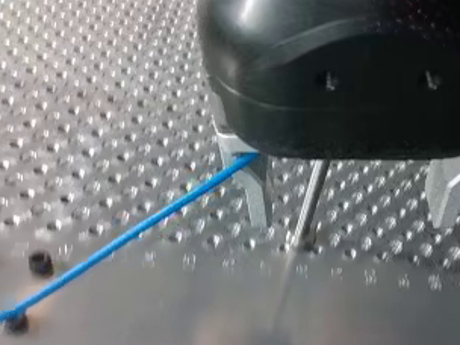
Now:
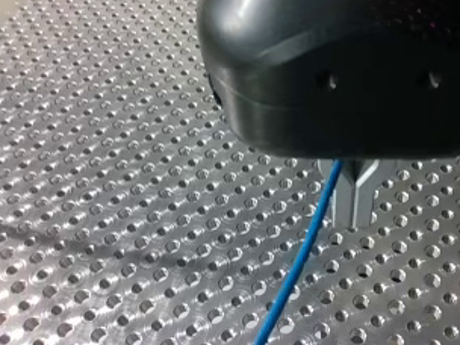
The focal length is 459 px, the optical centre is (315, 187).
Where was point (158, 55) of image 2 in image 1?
out of view
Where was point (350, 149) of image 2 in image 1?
on the gripper
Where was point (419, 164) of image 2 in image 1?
hidden
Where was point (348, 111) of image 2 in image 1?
on the gripper
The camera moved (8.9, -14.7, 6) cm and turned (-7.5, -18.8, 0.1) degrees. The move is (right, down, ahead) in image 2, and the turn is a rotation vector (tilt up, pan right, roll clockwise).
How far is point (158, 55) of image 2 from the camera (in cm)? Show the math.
Match in image 1: out of view, so can't triangulate
Estimated depth ≈ 41.7 cm
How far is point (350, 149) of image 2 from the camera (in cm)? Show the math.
Match in image 1: it moves with the camera, so can't triangulate
Estimated depth ≈ 9.1 cm
